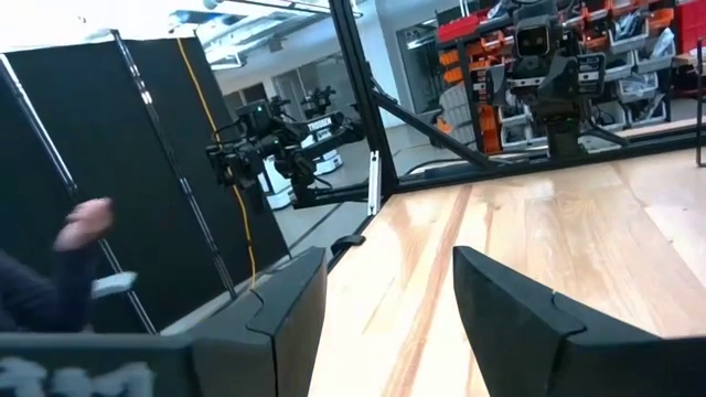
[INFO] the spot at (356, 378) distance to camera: 34cm.
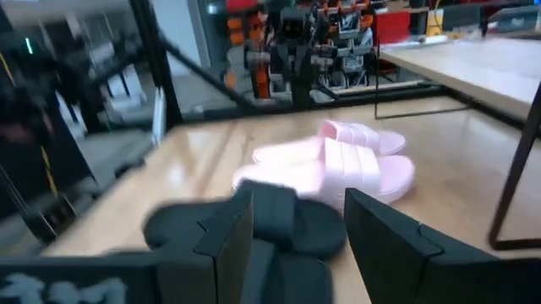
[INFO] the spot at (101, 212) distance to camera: 42cm.
